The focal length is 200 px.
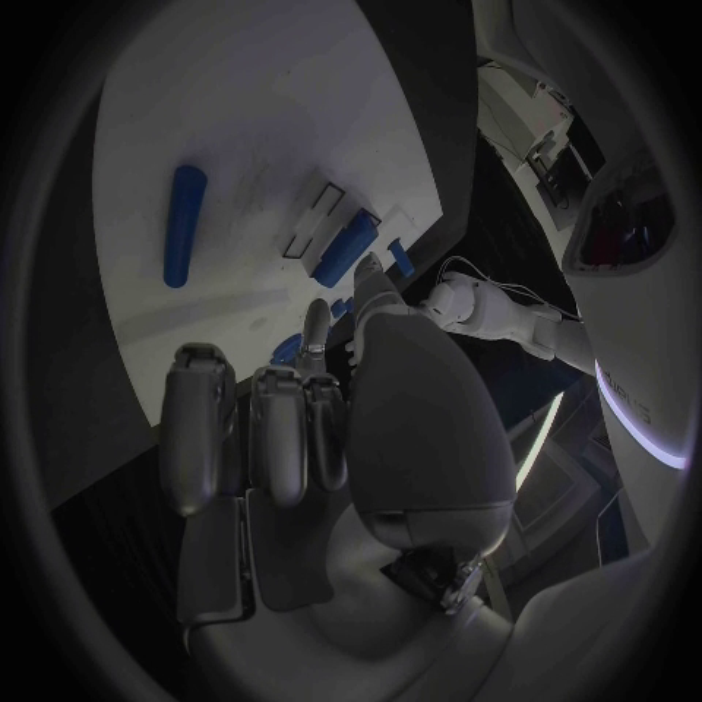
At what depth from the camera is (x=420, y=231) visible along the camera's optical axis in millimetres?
304

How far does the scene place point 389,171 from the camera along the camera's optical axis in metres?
0.142

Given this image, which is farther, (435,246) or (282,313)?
(435,246)

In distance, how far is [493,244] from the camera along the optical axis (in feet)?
3.005

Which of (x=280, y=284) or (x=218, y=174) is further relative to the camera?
(x=280, y=284)

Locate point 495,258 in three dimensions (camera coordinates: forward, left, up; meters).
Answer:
(0.915, -0.874, 0.433)

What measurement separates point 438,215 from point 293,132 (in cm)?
30.1

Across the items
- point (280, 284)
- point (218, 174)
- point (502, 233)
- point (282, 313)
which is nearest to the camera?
point (218, 174)

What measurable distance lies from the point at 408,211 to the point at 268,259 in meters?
0.180

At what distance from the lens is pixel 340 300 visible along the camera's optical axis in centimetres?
31.4

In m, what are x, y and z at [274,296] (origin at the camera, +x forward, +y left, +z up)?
(0.194, 0.074, 0.045)

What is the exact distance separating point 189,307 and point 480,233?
1325 mm

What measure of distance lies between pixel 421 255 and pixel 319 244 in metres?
0.386

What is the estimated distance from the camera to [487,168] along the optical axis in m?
0.829

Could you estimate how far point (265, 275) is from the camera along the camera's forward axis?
160 mm

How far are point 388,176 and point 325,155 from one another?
74mm

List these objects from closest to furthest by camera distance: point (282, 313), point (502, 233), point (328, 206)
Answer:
point (328, 206) → point (282, 313) → point (502, 233)

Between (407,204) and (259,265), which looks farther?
(407,204)

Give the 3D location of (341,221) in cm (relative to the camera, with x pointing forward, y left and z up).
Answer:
(14.0, 0.3, 7.9)

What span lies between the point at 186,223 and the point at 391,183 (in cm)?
16.7

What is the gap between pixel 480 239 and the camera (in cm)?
92.9

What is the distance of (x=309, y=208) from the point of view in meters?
0.119

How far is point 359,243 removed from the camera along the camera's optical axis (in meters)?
0.151
